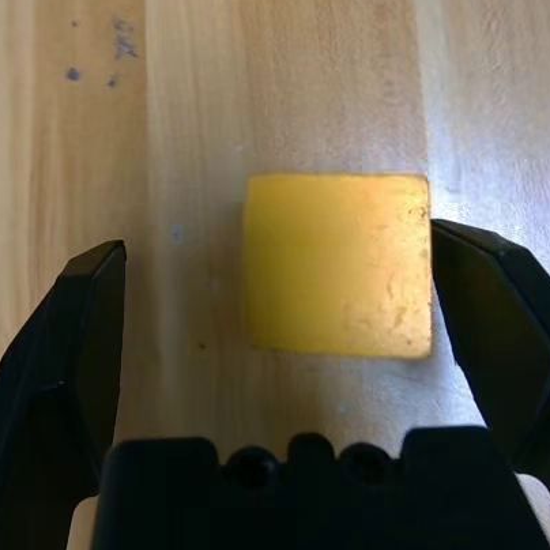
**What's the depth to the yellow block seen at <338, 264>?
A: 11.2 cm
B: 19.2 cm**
A

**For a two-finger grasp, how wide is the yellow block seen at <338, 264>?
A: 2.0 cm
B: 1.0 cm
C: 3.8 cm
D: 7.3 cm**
C

